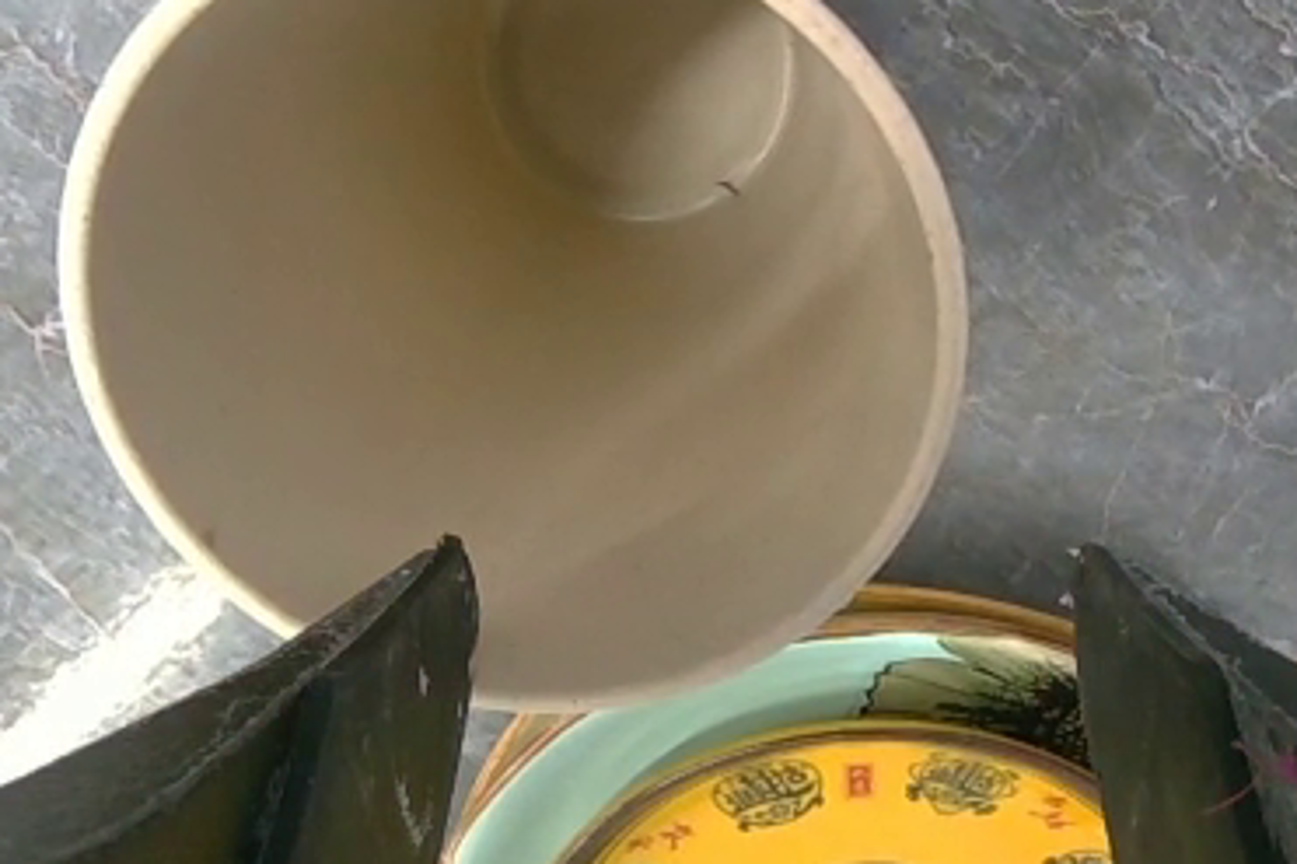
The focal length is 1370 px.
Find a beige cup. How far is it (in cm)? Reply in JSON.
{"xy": [498, 218], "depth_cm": 22.4}
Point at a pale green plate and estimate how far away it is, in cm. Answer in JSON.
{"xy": [568, 785], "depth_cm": 27.5}
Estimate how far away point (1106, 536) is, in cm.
29.1
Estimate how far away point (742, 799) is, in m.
0.285
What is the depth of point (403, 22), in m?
0.196
